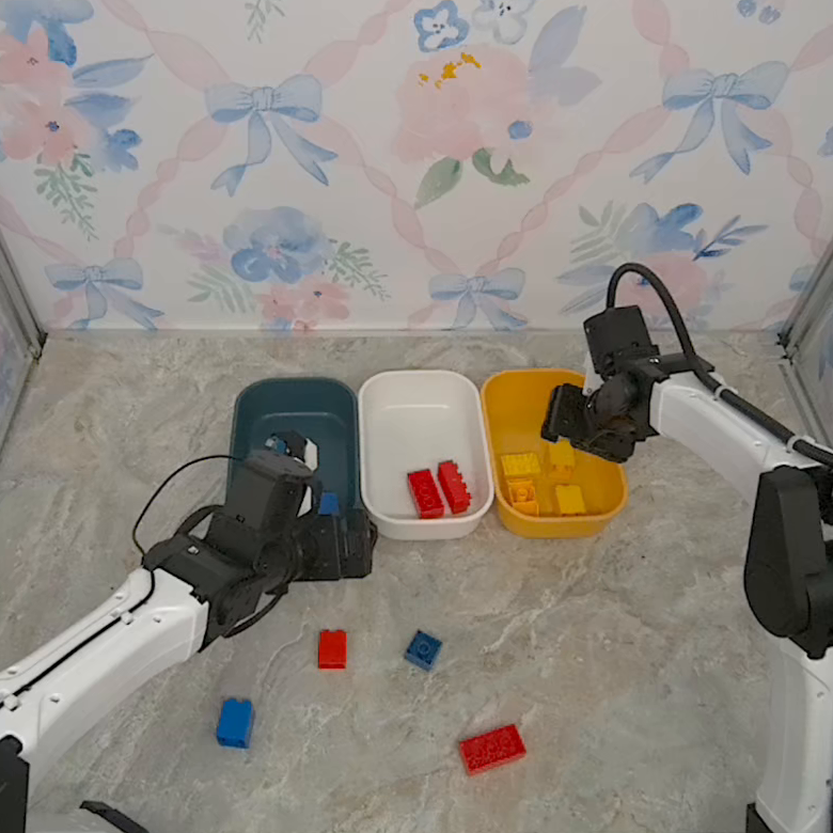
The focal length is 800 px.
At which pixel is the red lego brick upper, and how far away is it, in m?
(429, 505), 1.023 m
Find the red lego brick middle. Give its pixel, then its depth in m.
(459, 497), 1.024 m
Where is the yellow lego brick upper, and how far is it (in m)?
(520, 469), 1.054 m
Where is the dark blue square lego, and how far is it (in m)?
(423, 648), 0.899 m
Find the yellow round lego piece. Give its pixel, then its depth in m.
(520, 490), 1.006 m
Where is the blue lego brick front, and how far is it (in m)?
(235, 717), 0.853 m
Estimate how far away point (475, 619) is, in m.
0.94
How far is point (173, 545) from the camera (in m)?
0.63
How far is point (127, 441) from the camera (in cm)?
110.6
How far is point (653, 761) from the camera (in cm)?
84.1
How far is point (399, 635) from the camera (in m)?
0.93
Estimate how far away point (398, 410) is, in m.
1.12
